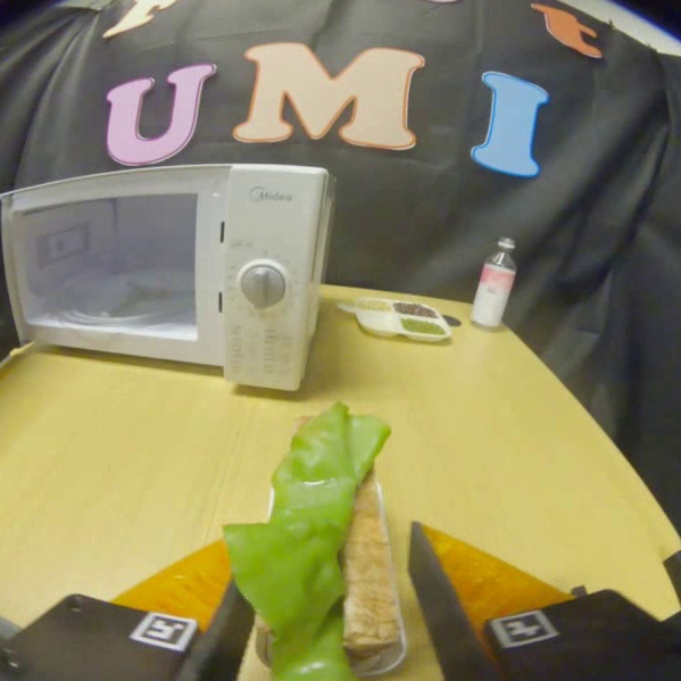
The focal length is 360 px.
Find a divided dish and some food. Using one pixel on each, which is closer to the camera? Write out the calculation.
Divided dish: at (400, 318), depth ≈ 63.3 cm
Food: at (321, 541), depth ≈ 11.2 cm
Comparison: 11.2 < 63.3
Closer to the camera: food
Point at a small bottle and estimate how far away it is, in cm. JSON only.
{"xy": [493, 283], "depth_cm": 62.1}
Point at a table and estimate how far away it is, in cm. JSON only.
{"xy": [86, 474], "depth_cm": 25.7}
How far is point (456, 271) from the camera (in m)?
0.757
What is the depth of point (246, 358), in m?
0.367
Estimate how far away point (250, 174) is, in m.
0.260
